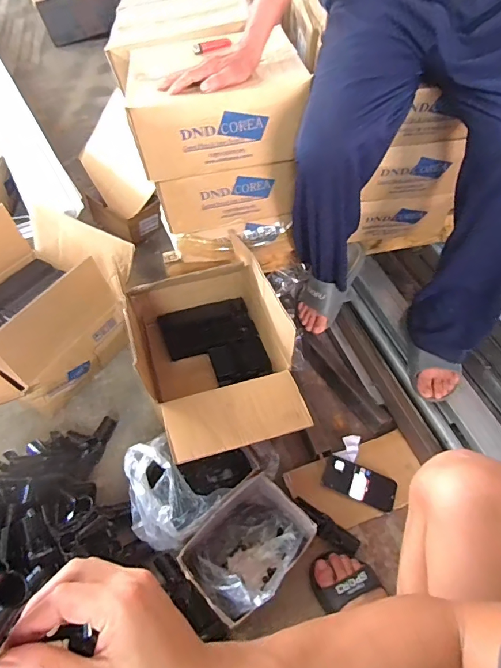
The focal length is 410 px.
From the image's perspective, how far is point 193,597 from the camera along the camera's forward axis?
2.275 ft

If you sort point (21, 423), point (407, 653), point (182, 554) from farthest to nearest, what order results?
point (21, 423)
point (182, 554)
point (407, 653)

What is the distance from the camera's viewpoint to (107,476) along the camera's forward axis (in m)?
0.83

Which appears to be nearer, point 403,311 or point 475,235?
point 475,235

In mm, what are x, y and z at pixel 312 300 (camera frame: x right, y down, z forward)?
(153, -82, 1021)

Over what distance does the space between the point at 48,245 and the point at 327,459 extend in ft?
2.75

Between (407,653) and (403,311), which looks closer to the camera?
(407,653)

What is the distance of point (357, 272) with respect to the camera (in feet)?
3.49

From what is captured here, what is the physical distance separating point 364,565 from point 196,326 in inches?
24.47

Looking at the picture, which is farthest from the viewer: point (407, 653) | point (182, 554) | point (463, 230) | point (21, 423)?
point (21, 423)

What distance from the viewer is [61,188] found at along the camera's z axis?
109.3cm

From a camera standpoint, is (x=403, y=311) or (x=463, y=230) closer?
(x=463, y=230)

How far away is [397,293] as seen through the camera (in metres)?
1.06

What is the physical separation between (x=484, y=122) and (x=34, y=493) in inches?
39.17

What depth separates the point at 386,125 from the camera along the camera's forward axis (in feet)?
2.25

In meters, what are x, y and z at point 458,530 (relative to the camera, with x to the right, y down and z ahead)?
(0.207, 0.196, 0.412)

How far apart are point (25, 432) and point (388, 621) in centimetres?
85.0

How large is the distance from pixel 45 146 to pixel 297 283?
2.772ft

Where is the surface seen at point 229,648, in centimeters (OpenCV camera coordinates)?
(-1.5, 22.4, 29.6)

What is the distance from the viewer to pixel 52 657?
249mm

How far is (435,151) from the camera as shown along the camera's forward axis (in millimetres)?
859

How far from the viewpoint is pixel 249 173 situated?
81.2 cm

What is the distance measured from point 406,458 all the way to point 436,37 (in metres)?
0.75
